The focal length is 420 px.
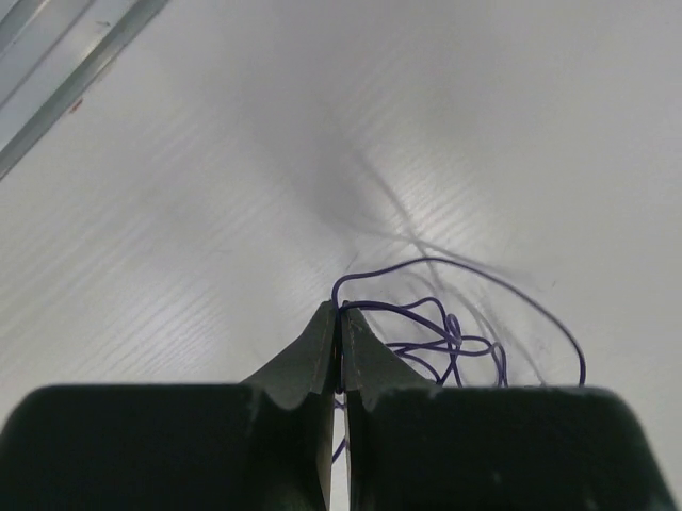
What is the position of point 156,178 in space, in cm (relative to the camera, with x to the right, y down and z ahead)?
(-7.5, -3.4, 16.7)

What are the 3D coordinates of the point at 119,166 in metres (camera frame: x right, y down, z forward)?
(-0.089, -0.038, 0.165)

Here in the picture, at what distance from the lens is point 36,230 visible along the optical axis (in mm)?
177

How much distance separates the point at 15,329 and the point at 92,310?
0.140 ft

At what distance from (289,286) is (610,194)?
14.0 cm

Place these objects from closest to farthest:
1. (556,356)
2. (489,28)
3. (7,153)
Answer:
(489,28) → (7,153) → (556,356)

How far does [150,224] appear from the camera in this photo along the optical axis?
0.175 meters

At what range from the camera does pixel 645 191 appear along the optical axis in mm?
169

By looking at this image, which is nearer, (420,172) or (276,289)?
(420,172)

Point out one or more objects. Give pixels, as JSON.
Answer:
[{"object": "tangled wires", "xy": [448, 330]}]

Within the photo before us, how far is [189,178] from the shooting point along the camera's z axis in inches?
6.56

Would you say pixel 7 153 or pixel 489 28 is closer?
pixel 489 28

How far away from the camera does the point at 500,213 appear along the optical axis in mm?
173

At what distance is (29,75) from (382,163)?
0.138 meters

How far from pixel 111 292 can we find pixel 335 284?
4.04 inches

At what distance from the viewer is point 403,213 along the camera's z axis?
0.173 m

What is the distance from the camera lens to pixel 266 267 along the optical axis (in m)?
0.184

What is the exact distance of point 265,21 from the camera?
143 mm
